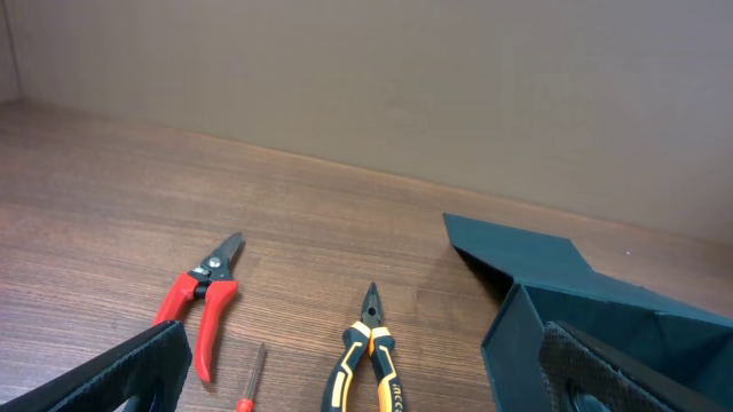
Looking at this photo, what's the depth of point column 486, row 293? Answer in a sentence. The image puts point column 486, row 293 at a depth of 41 centimetres.
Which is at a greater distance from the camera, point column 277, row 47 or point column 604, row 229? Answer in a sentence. Given point column 277, row 47 and point column 604, row 229, the farther one from the lens is point column 604, row 229.
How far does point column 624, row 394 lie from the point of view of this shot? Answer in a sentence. The distance from the camera to point column 624, row 394 is 7 centimetres.
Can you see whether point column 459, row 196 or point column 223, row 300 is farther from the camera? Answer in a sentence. Depth comparison of point column 459, row 196 and point column 223, row 300: the farther is point column 459, row 196.
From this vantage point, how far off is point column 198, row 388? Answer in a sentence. Point column 198, row 388 has a depth from the camera of 25 centimetres.
